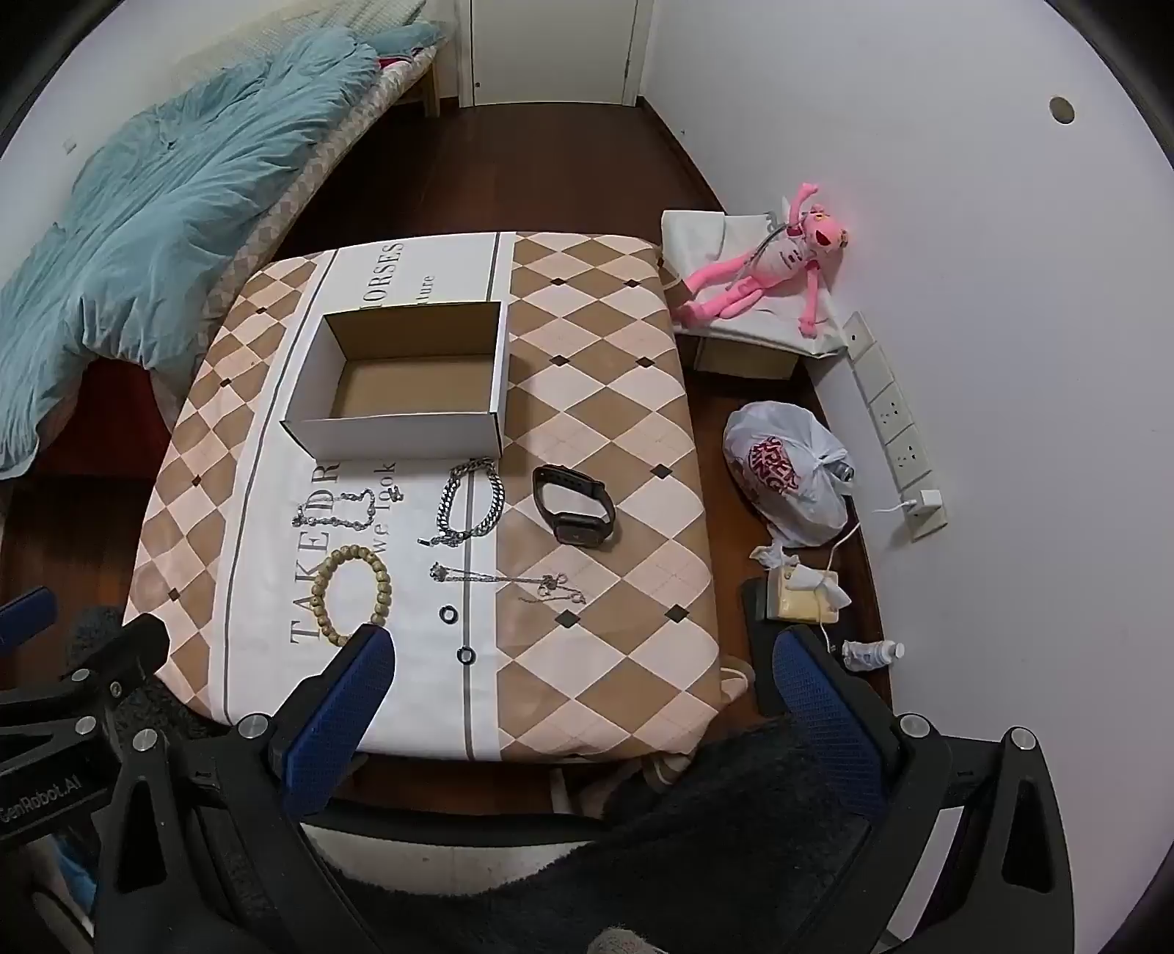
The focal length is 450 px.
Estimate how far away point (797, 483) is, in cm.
70.2
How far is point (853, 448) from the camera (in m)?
0.787
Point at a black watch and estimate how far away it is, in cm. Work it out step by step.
Position in the image: (588, 531)
Edges: (574, 470), (574, 545)
Size in the image = 545 - 470 = 75 px
Physical size: about 5.9 cm
Distance from the camera = focal length * physical size / size in the image = 450 * 5.9 / 75 = 35.4 cm
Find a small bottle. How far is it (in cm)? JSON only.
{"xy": [862, 657], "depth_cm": 67.1}
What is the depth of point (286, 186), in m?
0.556
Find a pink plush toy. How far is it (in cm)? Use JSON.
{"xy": [792, 249], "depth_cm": 74.4}
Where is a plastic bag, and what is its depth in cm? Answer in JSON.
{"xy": [792, 468], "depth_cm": 69.8}
